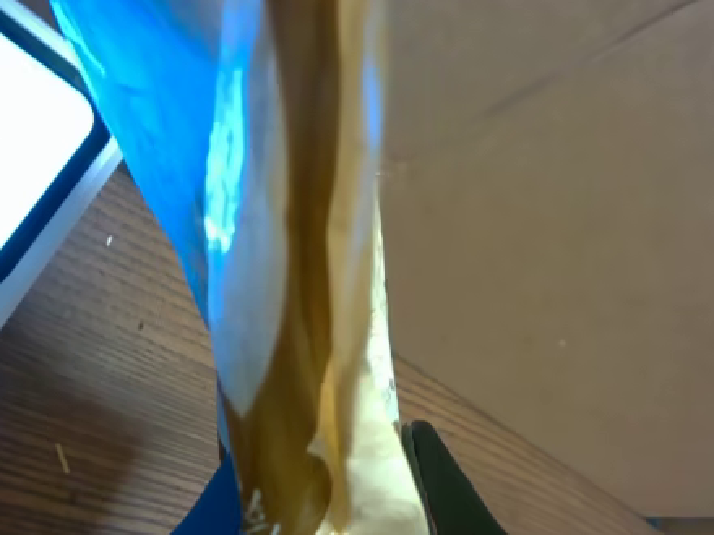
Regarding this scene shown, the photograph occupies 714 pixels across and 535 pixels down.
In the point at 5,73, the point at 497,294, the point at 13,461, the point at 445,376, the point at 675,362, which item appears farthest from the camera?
the point at 445,376

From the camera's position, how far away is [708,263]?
0.921ft

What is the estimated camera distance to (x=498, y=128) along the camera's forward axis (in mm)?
232

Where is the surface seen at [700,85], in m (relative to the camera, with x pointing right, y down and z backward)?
(0.133, -0.071, -0.201)

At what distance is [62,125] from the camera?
0.175 m

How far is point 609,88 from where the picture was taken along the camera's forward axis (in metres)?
0.208

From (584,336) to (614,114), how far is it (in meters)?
0.184

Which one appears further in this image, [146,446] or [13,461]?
[146,446]

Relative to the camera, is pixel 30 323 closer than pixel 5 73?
No

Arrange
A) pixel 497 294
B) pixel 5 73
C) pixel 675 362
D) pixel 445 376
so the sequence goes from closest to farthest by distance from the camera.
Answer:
pixel 5 73, pixel 497 294, pixel 675 362, pixel 445 376

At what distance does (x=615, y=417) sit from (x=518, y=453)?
0.292 feet

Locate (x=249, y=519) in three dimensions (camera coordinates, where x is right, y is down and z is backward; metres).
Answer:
(-0.013, 0.031, -0.066)

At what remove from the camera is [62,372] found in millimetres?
228

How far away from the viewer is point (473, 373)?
0.411 meters

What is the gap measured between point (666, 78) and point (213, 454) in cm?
26.3

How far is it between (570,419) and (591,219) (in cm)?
25.3

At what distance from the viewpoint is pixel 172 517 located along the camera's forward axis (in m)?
0.242

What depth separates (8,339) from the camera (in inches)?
8.55

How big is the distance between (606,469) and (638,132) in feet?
1.422

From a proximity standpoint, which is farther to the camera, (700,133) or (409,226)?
(409,226)

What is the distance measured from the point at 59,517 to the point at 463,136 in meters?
0.234

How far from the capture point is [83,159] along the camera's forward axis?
7.03 inches

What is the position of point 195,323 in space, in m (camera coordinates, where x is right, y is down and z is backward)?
(-0.086, 0.030, -0.283)
